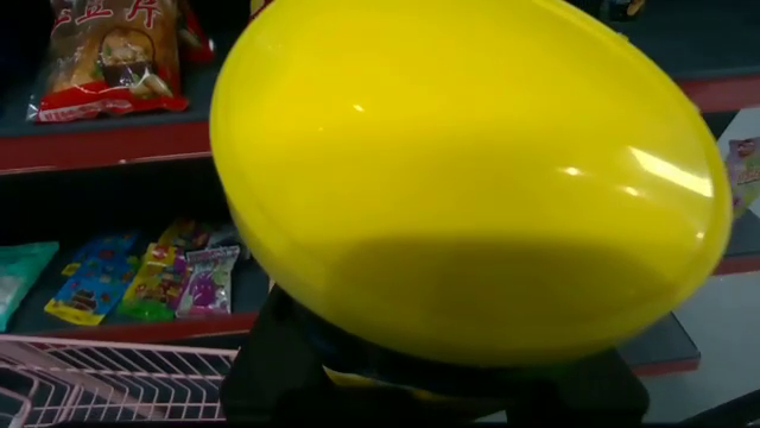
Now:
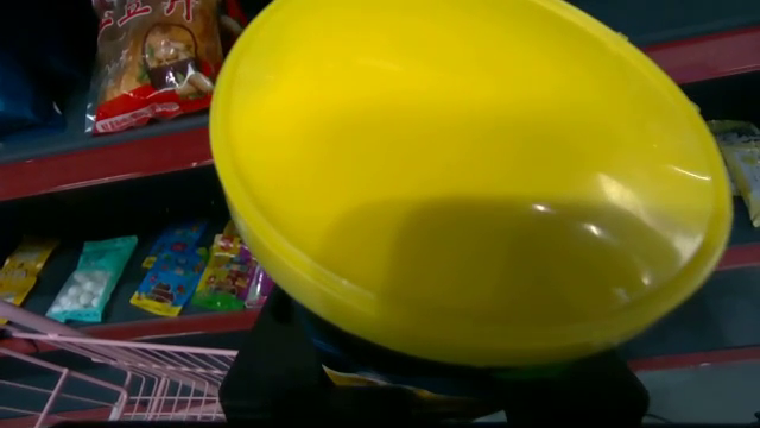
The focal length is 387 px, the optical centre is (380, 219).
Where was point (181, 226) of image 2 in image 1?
[111, 234]
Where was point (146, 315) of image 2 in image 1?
[62, 324]
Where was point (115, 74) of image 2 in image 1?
[68, 68]
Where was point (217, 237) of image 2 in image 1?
[151, 246]
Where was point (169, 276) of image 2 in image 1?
[93, 283]
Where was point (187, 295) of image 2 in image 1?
[111, 303]
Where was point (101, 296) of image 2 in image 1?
[8, 304]
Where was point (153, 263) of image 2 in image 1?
[76, 270]
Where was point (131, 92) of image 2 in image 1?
[82, 86]
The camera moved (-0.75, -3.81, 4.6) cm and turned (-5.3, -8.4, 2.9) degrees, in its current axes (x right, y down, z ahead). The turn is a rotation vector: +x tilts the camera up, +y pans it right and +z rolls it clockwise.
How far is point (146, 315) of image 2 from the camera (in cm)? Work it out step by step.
Same point in image 1: (62, 324)
Lens distortion: small
Without the rotation = (62, 324) rotated by (5.3, 8.4, -2.9) degrees = (157, 291)
Shift in y = 291 − 315 = -24 px
Pixels from centre = 291 − 219 = 72 px
Depth = (focal length × move down − pixels from centre × move ahead) / shift = (387 × (-3.81) − 72 × 4.6) / (-24) = (-1474.47 − 331.2) / (-24) = -1805.67 / (-24) = 75.2 cm
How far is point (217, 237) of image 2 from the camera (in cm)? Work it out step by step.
Same point in image 1: (151, 246)
Lens distortion: small
Without the rotation = (151, 246) rotated by (5.3, 8.4, -2.9) degrees = (223, 219)
Shift in y = 219 − 237 = -18 px
Pixels from centre = 219 − 219 = 0 px
Depth = (focal length × move down − pixels from centre × move ahead) / shift = (387 × (-3.81) − 0 × 4.6) / (-18) = (-1474.47 − 0) / (-18) = -1474.47 / (-18) = 81.9 cm
